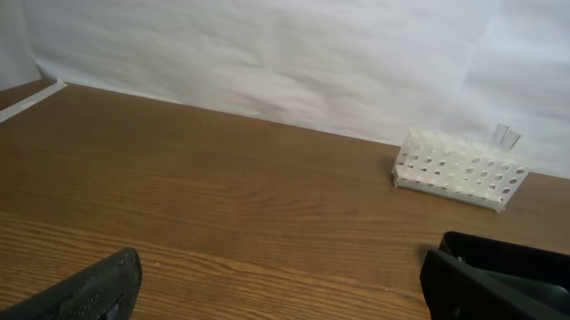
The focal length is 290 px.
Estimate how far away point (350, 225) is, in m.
0.389
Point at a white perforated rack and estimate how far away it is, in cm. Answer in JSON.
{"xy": [458, 169], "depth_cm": 45.4}
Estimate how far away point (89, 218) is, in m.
0.327
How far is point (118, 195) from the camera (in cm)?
36.6
